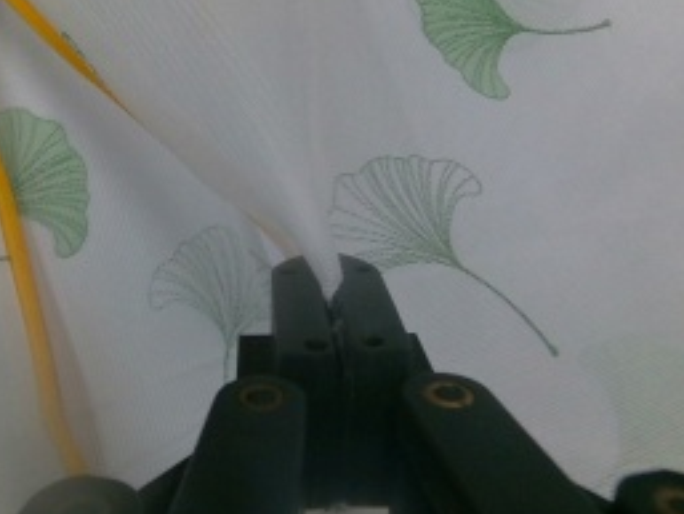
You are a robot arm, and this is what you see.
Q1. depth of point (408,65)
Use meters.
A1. 0.187 m.

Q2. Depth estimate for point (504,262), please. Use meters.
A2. 0.176 m.

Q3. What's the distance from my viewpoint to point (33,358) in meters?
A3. 0.159 m.

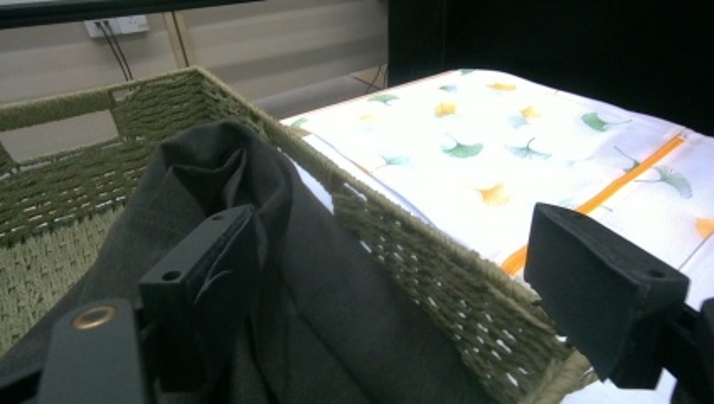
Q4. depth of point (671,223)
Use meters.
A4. 0.353 m.

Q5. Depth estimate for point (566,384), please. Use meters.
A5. 0.115 m.

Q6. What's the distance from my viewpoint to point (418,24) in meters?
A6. 1.398 m.

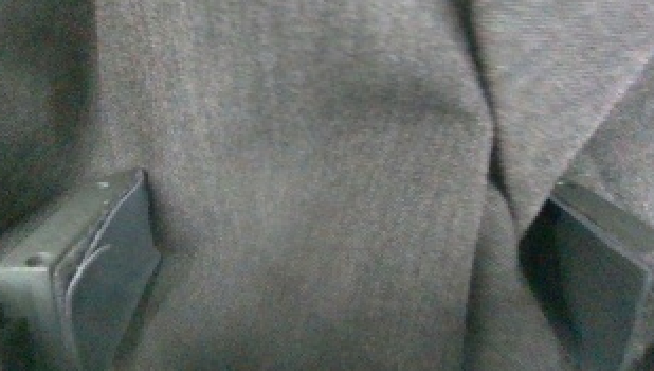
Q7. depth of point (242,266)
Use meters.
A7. 0.095 m.

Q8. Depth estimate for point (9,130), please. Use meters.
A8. 0.112 m.

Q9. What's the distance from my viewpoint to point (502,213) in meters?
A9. 0.091 m.

